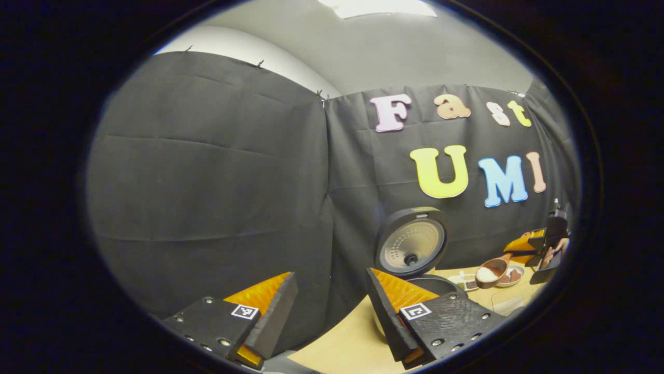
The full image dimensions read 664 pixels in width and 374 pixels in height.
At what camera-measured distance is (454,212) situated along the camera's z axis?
73.9 centimetres

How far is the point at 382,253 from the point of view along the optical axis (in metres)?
0.42

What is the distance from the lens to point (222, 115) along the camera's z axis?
550 mm

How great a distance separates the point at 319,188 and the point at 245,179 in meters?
0.50

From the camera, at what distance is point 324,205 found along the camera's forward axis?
1.05 metres

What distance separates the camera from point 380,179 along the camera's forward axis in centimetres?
96.5

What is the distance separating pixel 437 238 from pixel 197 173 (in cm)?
85.7

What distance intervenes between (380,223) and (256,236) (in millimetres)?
678

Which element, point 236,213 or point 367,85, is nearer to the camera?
point 236,213

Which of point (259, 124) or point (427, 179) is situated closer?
point (259, 124)

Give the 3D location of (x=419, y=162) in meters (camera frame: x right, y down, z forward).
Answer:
(0.509, -0.172, 0.863)

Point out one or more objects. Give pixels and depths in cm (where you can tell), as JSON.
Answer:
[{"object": "desk", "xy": [342, 343]}, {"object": "rice cooker", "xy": [415, 259], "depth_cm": 42.2}]

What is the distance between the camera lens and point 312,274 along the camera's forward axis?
844 mm

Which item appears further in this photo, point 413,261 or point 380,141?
point 380,141

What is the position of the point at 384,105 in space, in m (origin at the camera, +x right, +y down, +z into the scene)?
(0.388, -0.703, 1.041)

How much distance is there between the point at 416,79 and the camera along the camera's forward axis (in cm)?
204.5

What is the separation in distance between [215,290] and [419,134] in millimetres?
1411

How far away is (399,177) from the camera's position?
3.007 feet
